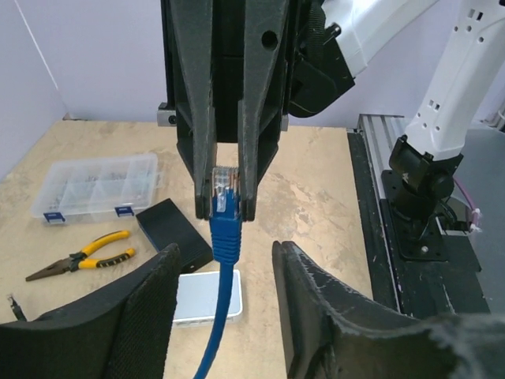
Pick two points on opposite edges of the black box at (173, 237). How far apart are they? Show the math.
True size ≈ 6.7 cm
Endpoints: (158, 251), (191, 223)
Size in pixels = √((191 − 158)² + (251 − 223)²) = 43 px
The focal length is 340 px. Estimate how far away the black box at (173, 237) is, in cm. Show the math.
Depth = focal length × true size / size in pixels = 340 × 6.7 / 43 = 53.0 cm
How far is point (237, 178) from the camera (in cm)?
14.0
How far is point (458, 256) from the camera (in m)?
0.51
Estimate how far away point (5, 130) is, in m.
0.68
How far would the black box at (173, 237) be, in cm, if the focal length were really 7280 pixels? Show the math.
Depth = focal length × true size / size in pixels = 7280 × 6.7 / 43 = 1134.3 cm
